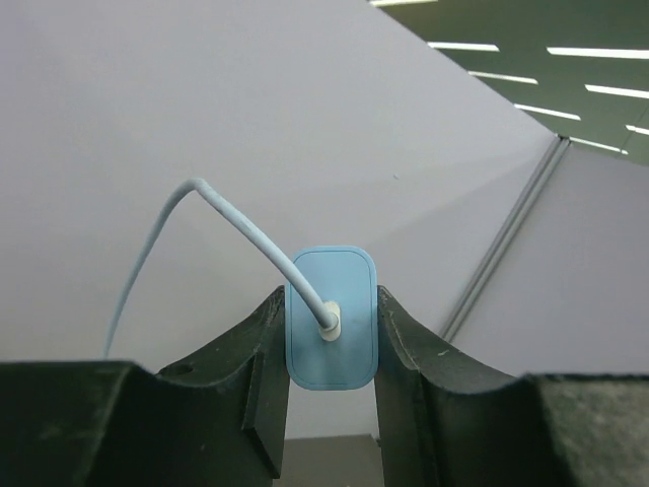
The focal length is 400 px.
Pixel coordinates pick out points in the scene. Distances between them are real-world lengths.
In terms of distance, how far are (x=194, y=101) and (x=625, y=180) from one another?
31.86 inches

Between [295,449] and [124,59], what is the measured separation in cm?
91.7

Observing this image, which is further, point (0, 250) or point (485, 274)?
point (485, 274)

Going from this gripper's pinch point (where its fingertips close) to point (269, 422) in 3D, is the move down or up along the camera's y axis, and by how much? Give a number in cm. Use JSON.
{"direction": "down", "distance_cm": 2.4}

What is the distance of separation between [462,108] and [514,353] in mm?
551

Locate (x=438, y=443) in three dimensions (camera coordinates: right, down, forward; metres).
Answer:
(0.016, 0.029, 0.058)

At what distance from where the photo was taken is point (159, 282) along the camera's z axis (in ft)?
2.227

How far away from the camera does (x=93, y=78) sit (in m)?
0.518

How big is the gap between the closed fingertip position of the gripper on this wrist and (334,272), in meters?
0.031

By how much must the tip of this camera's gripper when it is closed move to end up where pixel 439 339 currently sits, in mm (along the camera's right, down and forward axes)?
(25, 3, -56)

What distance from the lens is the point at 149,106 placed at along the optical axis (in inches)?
21.95

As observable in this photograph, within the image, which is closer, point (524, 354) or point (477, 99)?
point (477, 99)

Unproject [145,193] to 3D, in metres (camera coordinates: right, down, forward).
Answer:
(-0.284, -0.078, 0.607)

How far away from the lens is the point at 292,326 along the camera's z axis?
11.7 cm

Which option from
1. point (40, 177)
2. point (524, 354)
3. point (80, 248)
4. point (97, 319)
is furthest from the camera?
point (524, 354)

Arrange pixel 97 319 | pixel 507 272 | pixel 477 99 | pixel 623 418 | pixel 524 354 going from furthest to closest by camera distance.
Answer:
1. pixel 507 272
2. pixel 524 354
3. pixel 477 99
4. pixel 97 319
5. pixel 623 418

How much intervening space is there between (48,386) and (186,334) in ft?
2.526

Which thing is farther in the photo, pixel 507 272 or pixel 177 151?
pixel 507 272

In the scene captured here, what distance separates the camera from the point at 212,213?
2.178ft

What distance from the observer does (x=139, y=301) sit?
67.8 cm

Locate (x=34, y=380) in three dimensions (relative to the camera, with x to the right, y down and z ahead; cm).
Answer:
(-2.5, 1.2, 3.3)

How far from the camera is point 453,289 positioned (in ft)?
3.288

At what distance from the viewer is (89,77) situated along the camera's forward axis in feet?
1.693

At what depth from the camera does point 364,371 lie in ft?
0.368

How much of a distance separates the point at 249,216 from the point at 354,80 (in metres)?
0.289

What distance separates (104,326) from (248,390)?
710 millimetres

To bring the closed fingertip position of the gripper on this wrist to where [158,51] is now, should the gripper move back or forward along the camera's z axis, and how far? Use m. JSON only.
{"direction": "forward", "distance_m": 0.383}
